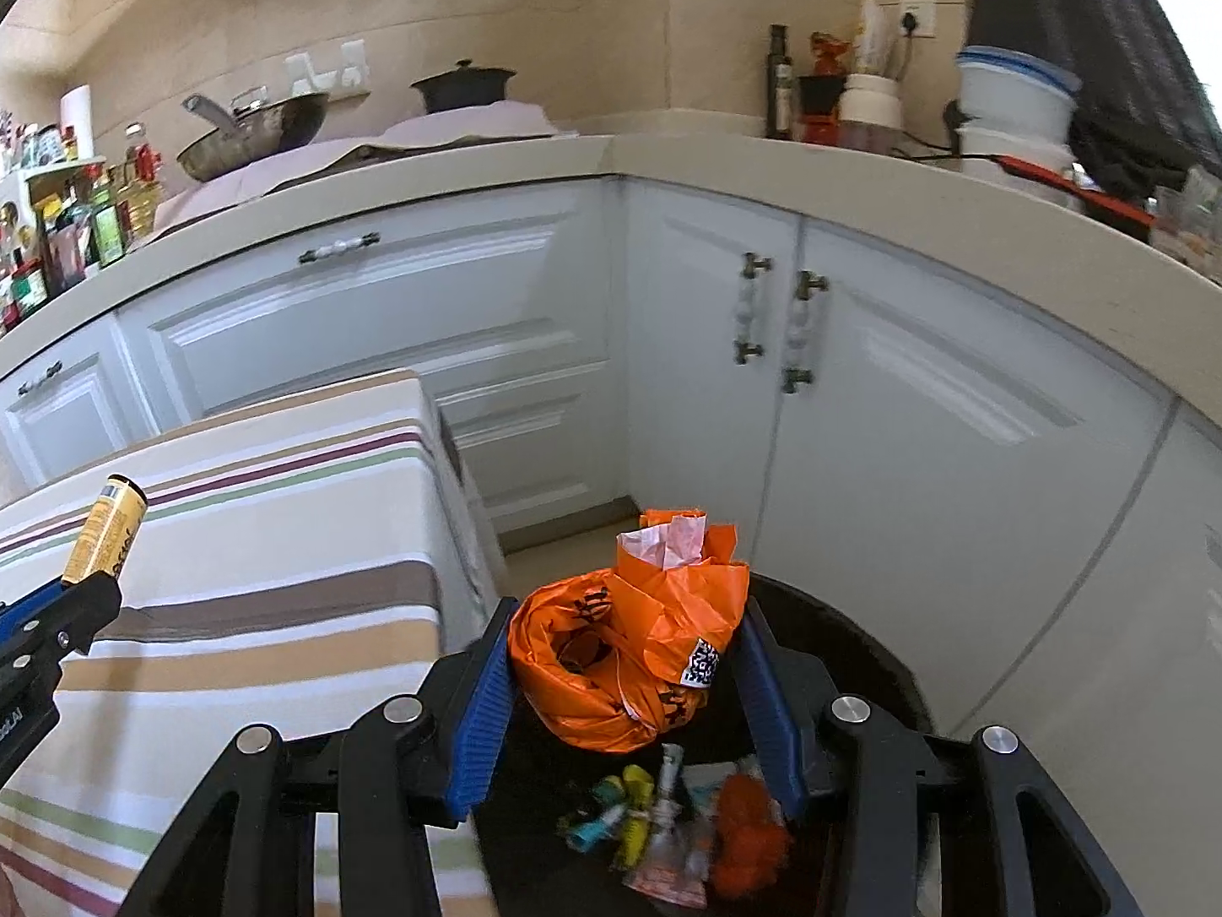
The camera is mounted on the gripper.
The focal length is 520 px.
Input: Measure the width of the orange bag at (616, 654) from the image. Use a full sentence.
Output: The width of the orange bag at (616, 654) is 3.5 centimetres.
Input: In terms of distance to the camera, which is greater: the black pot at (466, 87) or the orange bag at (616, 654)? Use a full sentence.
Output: Given the black pot at (466, 87) and the orange bag at (616, 654), the farther one from the lens is the black pot.
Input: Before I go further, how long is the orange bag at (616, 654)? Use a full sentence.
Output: The longest measurement of the orange bag at (616, 654) is around 5.1 centimetres.
